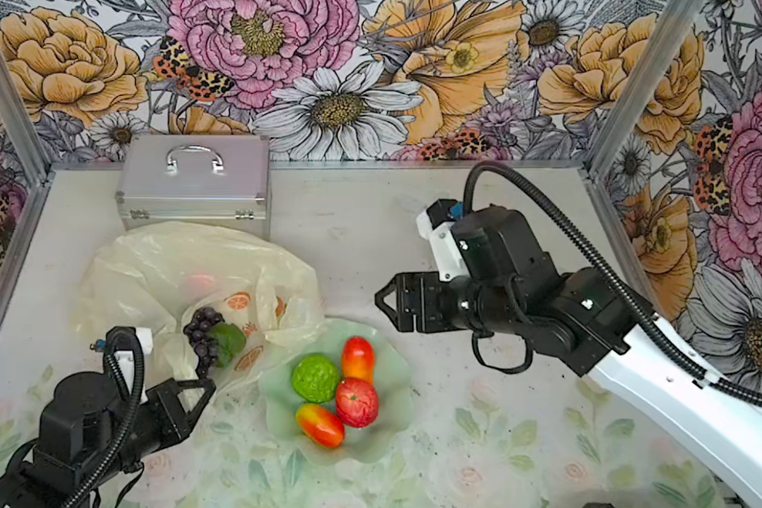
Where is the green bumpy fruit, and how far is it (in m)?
(314, 377), 0.873 m
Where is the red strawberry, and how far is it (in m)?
(358, 404), 0.843 m
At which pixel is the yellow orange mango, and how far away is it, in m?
(321, 425), 0.839 m
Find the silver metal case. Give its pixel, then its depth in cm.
(164, 178), 101.6 cm
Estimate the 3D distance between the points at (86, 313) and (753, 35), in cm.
107.4
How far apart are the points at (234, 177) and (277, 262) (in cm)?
17.6
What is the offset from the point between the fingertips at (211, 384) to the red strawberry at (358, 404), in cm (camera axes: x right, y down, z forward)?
19.6, 5.8, 10.3
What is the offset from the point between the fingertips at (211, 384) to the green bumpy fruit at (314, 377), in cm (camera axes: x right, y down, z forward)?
13.4, 2.7, 13.3
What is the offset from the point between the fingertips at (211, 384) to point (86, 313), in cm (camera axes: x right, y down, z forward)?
-20.7, -6.8, 13.6
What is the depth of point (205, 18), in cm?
103.6
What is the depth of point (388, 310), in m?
0.69
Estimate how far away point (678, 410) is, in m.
0.45
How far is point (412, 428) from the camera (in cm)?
87.4
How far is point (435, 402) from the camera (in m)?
0.92
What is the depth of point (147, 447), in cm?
63.5
